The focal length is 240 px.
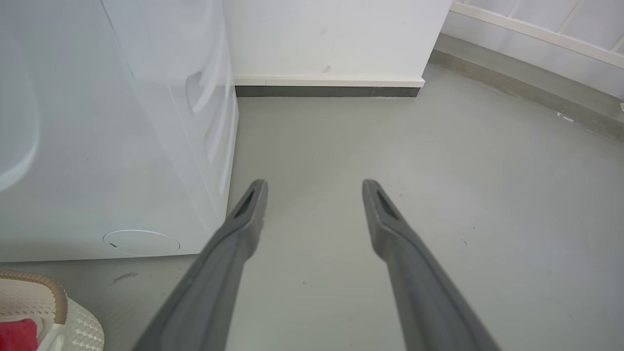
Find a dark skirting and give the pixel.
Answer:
[327, 91]

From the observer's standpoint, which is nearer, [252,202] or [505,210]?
[252,202]

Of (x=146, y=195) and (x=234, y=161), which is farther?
(x=234, y=161)

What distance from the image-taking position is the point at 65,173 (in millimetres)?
261

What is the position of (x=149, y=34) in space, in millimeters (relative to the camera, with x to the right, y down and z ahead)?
(-153, -130, 223)

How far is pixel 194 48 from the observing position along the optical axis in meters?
0.37

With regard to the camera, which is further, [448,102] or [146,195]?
[448,102]

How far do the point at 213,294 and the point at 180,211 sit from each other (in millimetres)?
324

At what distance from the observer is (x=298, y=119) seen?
31.91 inches

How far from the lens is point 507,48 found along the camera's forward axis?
1185 millimetres

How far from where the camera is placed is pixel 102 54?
0.578 ft

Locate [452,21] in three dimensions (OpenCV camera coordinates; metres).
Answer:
(0.756, -0.806, 1.254)

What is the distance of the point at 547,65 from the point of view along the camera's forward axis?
1.12 metres

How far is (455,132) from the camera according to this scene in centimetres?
82.1

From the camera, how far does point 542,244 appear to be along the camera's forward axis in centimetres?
55.2

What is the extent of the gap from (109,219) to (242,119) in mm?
526

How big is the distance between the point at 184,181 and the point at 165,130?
0.07 meters

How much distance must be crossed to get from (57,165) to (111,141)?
0.08 m
